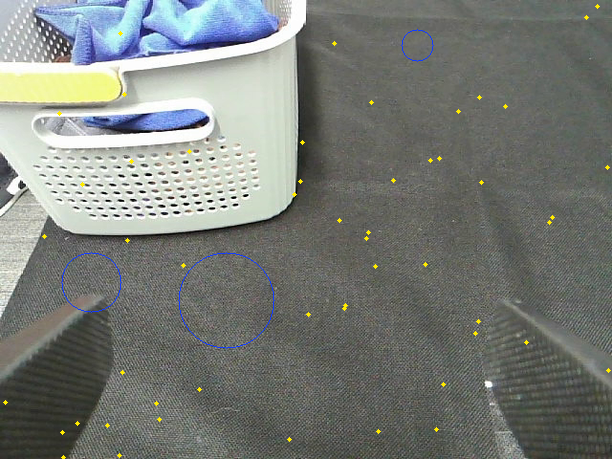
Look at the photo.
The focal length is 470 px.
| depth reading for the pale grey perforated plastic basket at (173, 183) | 38.2 centimetres |
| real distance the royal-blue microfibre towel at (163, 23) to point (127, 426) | 39.2 centimetres |
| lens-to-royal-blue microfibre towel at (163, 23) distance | 50.8 centimetres |
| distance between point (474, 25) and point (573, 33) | 13.1 centimetres |
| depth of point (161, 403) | 34.8 centimetres |
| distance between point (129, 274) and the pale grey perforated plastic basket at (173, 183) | 10.0 centimetres |
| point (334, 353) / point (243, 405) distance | 7.8 centimetres |
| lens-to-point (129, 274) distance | 41.9 centimetres |
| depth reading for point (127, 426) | 33.8 centimetres |
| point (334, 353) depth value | 36.8 centimetres |
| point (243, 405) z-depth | 34.5 centimetres |
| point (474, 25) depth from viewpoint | 67.5 centimetres |
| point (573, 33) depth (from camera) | 65.4 centimetres |
